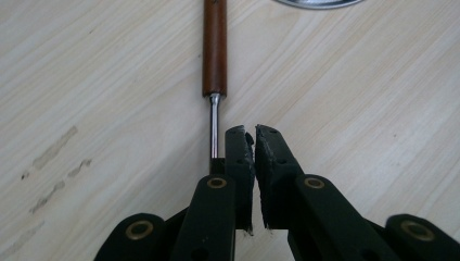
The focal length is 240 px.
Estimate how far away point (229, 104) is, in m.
0.169
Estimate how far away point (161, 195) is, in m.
0.158
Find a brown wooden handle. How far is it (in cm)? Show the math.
Location: (215, 34)
Endpoints: (203, 48), (226, 48)
Size in the image = 226 - 203 = 23 px
True size ≈ 1.6 cm
Depth = focal length * true size / size in the image = 240 * 1.6 / 23 = 16.7 cm
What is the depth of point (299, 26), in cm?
17.9
